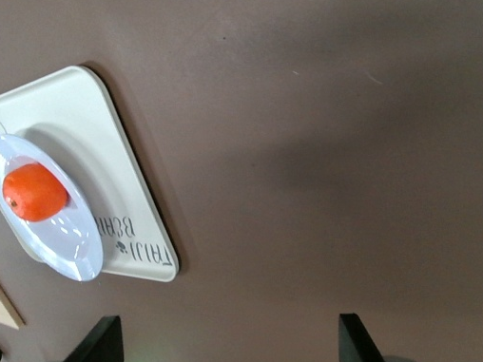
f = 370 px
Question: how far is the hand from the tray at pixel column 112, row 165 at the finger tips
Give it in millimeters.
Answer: The tray at pixel column 112, row 165 is 312mm away.

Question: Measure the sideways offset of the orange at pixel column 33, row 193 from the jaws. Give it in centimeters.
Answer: My estimate is 26.0cm left.

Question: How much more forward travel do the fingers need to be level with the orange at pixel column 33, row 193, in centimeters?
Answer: Approximately 29.2cm.

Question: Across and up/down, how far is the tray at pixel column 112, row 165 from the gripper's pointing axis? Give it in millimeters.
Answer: The gripper should go 152mm left and 52mm up.

